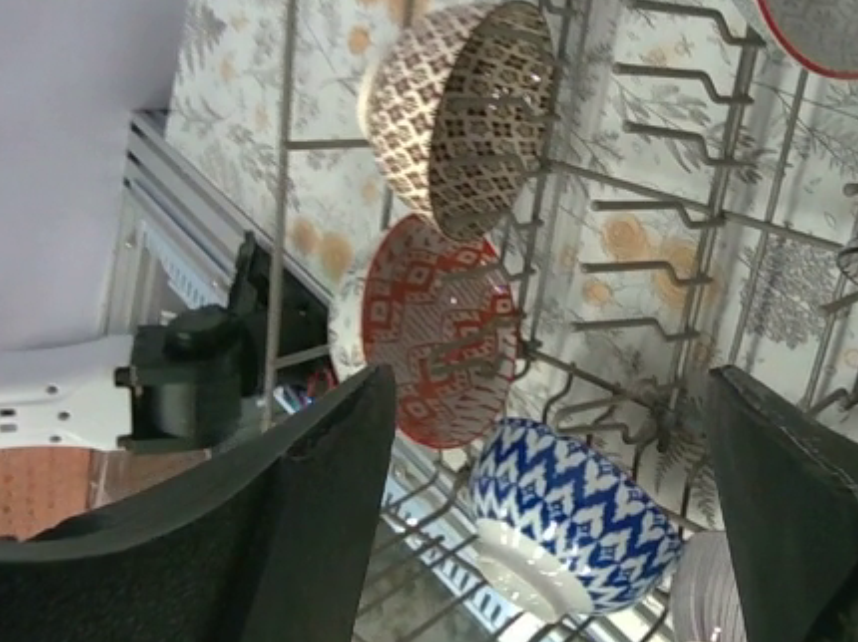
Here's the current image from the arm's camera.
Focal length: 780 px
Determine if the end effector, advanced 13cm along its pointing direction, would still be short of the red-patterned bowl at 424,304.
Answer:
yes
Is the red-patterned bowl at 424,304 leftwards compared to the claw?
Answer:
yes
